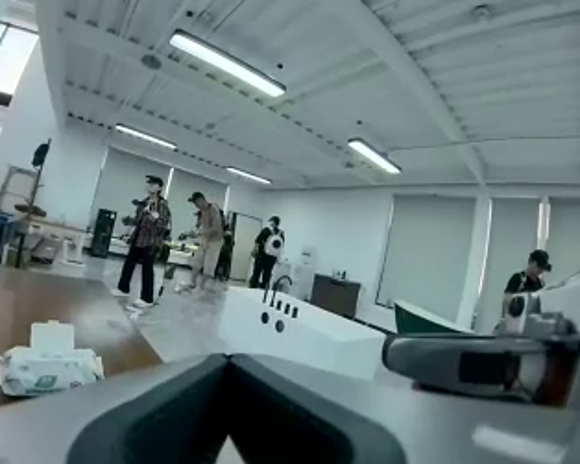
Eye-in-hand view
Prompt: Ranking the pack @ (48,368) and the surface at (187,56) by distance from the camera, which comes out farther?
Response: The surface at (187,56).

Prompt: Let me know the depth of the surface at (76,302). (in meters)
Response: Roughly 0.782 meters.

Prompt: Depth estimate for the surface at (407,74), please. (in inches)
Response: Roughly 85.5 inches.

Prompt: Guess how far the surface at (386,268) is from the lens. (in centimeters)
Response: Roughly 508.7 centimeters.

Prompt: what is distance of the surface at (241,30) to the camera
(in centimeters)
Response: Roughly 211.5 centimeters.

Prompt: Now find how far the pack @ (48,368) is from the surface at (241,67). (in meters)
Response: Roughly 2.454 meters.

